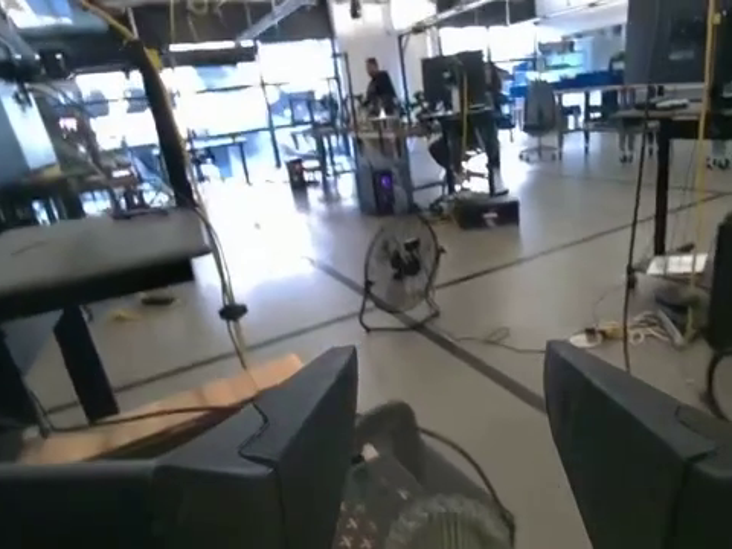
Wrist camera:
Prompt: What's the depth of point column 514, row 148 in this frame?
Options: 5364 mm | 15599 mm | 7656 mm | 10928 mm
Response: 5364 mm

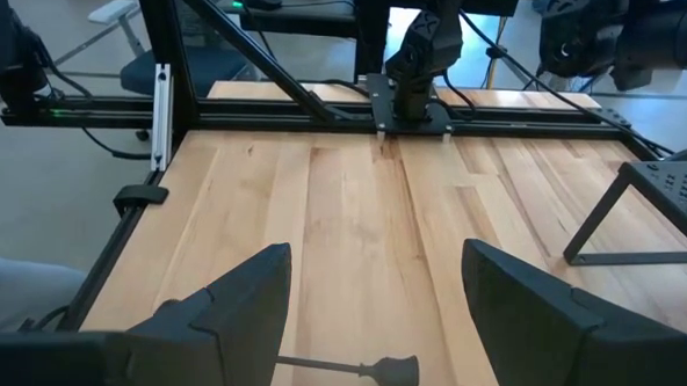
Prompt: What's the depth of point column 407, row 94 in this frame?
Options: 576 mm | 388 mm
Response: 576 mm

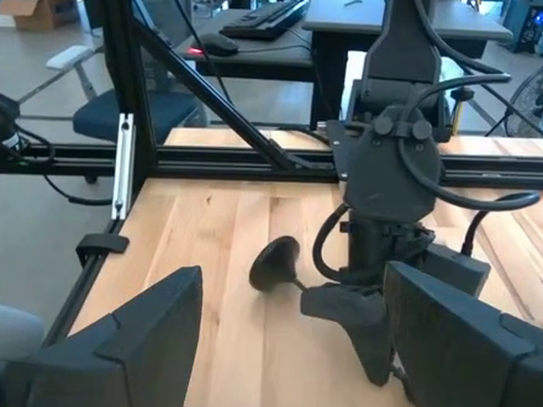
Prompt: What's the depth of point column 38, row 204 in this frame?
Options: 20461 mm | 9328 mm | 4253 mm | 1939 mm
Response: 1939 mm

